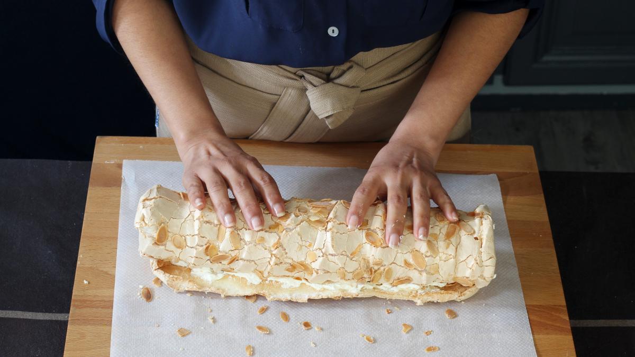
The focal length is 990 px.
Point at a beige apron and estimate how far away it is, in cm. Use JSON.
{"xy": [319, 97], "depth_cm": 114.1}
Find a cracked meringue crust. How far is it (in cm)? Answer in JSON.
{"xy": [312, 252], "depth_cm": 106.3}
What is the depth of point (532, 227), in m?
1.16
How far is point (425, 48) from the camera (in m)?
1.19
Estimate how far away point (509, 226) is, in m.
1.17
